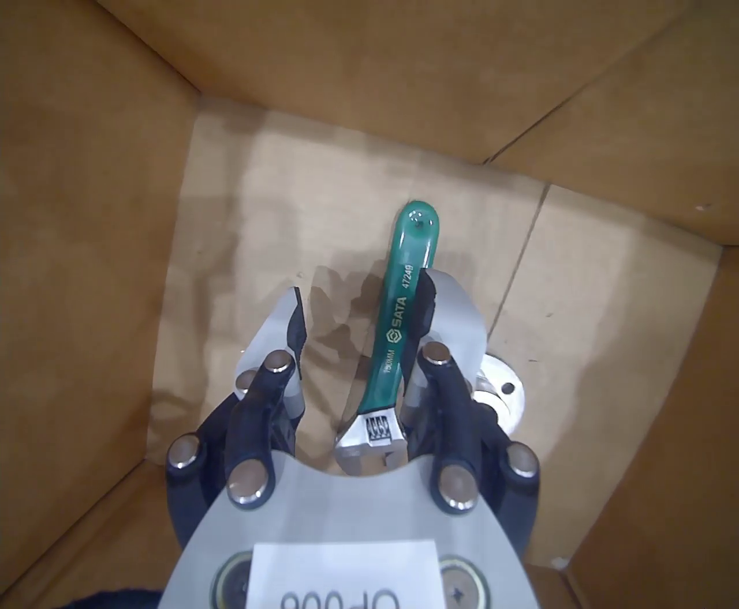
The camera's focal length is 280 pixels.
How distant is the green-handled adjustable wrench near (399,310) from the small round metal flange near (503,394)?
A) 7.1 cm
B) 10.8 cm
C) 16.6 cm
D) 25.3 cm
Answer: A)
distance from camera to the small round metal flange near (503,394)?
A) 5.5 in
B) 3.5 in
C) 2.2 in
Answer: A)
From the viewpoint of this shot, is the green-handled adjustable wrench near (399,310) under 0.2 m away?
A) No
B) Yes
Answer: B)
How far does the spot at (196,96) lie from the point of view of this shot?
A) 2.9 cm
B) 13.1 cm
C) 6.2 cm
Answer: B)
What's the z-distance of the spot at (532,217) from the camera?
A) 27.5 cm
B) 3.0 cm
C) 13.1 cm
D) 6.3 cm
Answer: C)
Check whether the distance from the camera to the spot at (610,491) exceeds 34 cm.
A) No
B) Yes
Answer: A)
